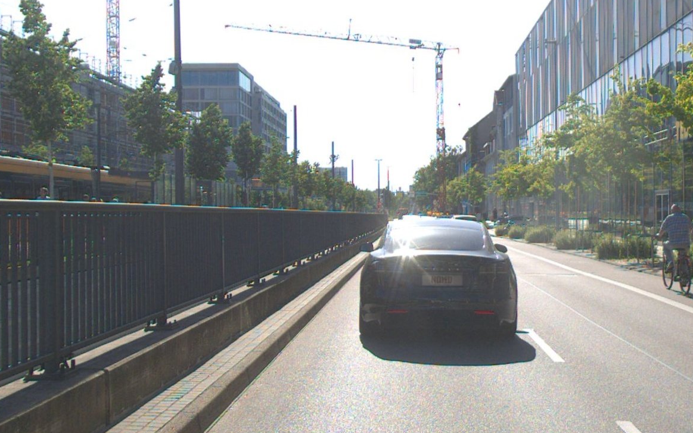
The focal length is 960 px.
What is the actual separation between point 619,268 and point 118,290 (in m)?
21.8

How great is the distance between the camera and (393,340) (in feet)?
36.6

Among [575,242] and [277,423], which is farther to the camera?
[575,242]

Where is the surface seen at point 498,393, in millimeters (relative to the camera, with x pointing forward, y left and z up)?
(8011, -1275, -1417)

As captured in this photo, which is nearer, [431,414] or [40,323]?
[40,323]

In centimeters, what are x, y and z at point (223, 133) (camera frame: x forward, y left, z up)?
(4434, 555, 361)

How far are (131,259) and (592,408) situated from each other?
369 cm

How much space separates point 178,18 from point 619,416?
1399 inches

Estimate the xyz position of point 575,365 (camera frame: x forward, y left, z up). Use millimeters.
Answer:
(9430, -2281, -1422)

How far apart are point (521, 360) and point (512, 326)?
1.72 metres

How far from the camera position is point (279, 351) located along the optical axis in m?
10.4

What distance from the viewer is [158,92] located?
116 feet

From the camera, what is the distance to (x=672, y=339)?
1159 cm

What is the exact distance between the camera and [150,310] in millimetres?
7968

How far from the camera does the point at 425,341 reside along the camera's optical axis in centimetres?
1129

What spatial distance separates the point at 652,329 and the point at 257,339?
5.64 m

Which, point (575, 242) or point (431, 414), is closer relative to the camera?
point (431, 414)

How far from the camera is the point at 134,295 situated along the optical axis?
748 centimetres

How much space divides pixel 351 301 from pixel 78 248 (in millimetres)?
10207

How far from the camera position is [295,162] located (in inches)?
2915

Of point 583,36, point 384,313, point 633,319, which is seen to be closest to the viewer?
point 384,313

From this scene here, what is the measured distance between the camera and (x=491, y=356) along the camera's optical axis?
10.2 metres

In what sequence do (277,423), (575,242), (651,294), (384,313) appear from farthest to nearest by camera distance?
(575,242) > (651,294) > (384,313) > (277,423)
